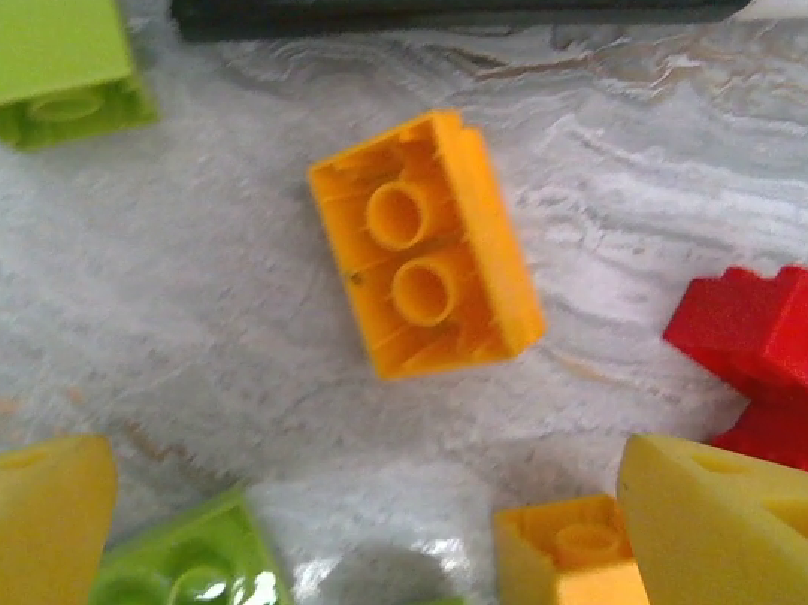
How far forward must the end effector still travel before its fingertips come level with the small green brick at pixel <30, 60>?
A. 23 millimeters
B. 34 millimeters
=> B
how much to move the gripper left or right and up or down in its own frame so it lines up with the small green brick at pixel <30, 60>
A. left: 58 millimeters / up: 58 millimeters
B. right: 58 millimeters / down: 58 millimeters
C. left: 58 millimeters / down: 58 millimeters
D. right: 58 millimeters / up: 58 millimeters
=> A
